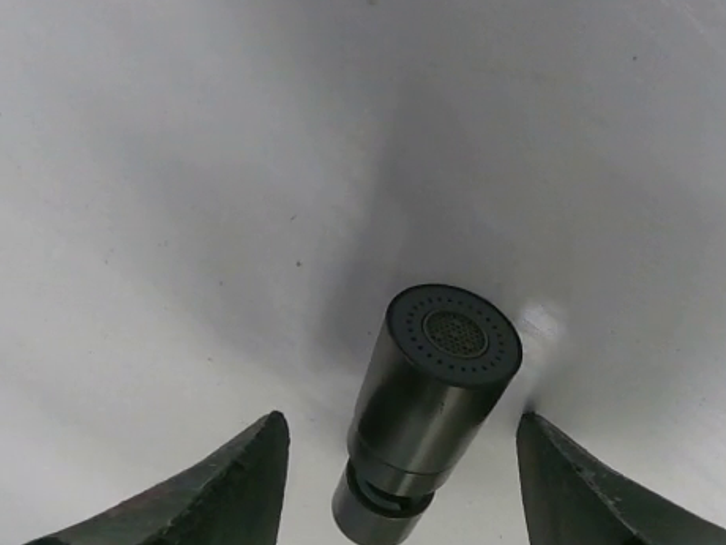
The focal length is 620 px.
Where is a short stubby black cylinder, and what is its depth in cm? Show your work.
Pixel: (447, 353)
Edges: (364, 384), (464, 449)
Apparent size = sqrt((464 - 364)^2 + (449 - 384)^2) = 119 px
Actual size: about 2.4 cm
Distance = focal length * actual size / apparent size = 620 * 2.4 / 119 = 12.5 cm
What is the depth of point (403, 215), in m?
0.12
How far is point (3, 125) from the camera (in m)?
0.14
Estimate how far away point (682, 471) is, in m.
0.14
